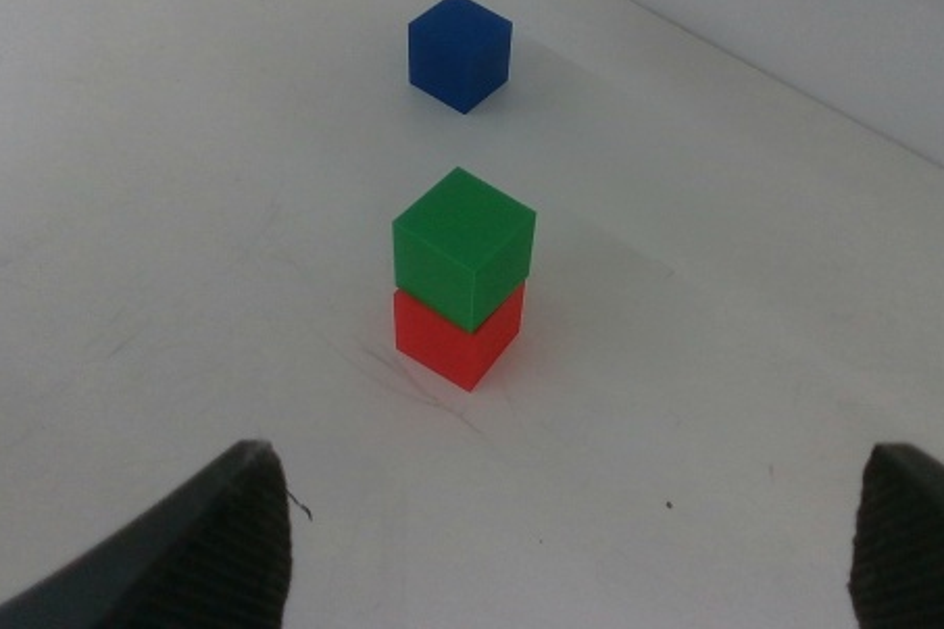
Question: What is the depth gap between the gripper fingertips and the green cube located at x=465, y=232, along the approach direction only in mm? Format: JSON
Answer: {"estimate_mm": 321}

Question: Still short of the red cube located at x=455, y=350 after the jaws advance 800mm straight ahead? Format: JSON
Answer: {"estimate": false}

Question: Are you pointing at the green cube located at x=465, y=232 closely enough that the miss is under 30mm? Format: JSON
Answer: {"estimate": false}

Question: What left-right shift would put the TCP in line with the red cube located at x=455, y=350 in mm? Format: JSON Positive means right.
Answer: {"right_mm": -46}

